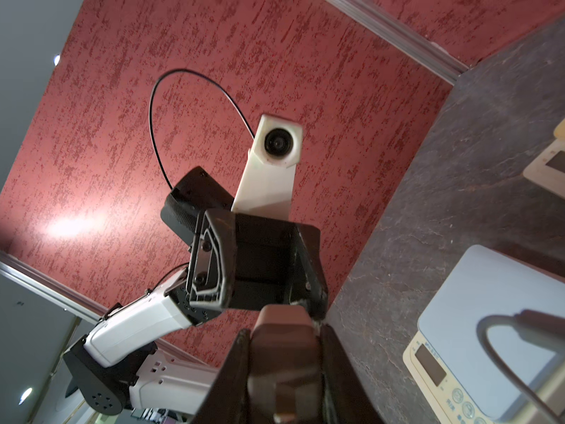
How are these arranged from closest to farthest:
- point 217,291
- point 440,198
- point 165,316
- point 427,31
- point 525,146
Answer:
point 217,291
point 165,316
point 525,146
point 440,198
point 427,31

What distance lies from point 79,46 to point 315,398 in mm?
872

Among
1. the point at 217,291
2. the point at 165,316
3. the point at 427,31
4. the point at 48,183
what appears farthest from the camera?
the point at 48,183

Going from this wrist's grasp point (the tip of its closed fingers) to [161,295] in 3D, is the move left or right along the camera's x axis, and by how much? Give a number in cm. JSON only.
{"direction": "left", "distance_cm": 14.6}

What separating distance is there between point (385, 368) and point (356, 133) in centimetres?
51.1

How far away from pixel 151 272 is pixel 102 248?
148 mm

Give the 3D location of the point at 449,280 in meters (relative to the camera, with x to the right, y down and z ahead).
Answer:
(0.210, 0.080, 0.304)

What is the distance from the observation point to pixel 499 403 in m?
0.205

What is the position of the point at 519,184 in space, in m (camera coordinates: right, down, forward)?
(0.314, -0.034, 0.319)

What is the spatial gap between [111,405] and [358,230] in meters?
0.612

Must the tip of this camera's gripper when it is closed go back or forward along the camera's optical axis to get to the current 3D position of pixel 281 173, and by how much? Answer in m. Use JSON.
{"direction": "forward", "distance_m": 0.097}

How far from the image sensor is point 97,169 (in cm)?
63.5

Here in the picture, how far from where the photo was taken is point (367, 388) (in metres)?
0.395

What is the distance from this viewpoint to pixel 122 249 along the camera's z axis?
664mm

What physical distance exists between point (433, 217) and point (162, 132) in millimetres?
661

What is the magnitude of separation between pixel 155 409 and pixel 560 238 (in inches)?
21.39

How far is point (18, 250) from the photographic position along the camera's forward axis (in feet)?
2.148

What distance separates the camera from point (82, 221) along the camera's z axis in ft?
2.135

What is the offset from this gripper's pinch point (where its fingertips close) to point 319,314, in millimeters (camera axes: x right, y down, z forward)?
(20, 0, 29)

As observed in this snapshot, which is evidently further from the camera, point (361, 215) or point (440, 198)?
point (361, 215)

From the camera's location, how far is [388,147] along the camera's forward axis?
0.659m

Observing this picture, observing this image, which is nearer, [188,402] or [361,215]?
[188,402]

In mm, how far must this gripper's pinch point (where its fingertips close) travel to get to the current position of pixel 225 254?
52

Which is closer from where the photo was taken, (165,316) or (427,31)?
(165,316)

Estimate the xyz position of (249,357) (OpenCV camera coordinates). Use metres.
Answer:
(-0.011, 0.046, 0.082)

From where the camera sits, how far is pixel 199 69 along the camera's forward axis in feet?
2.015

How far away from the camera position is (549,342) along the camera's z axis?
0.194m
